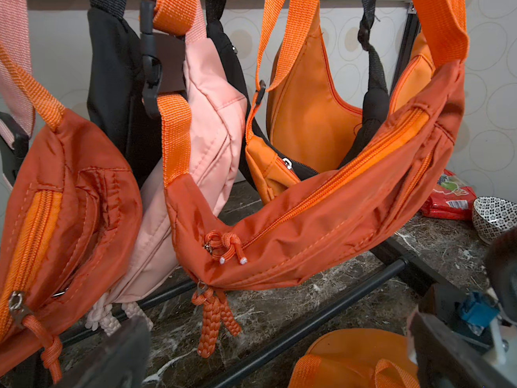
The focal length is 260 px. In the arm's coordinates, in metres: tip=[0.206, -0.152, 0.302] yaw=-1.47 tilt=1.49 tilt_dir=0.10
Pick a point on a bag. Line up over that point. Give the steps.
Bag: at (73, 208)
Where the gripper would land: below the picture
Gap right in the picture: about -0.145 m
Gap up in the picture: about 0.093 m
Picture right, in the arm's axes = (cos(yaw), sin(yaw)) = (cos(-1.47), sin(-1.47)) = (0.101, -0.995)
Picture up, in the arm's axes = (-sin(yaw), cos(yaw)) = (0.995, 0.101)
Move = gap right * picture right + gap up * picture up = -0.145 * (0.101, -0.995) + 0.093 * (0.995, 0.101) = (0.078, 0.154) m
New position = tip + move = (0.206, -0.152) + (0.078, 0.154) = (0.284, 0.002) m
Distance to move = sqrt(0.078^2 + 0.154^2) = 0.173 m
Lined up before moving (within 0.02 m)? 0.173 >= 0.02, so no
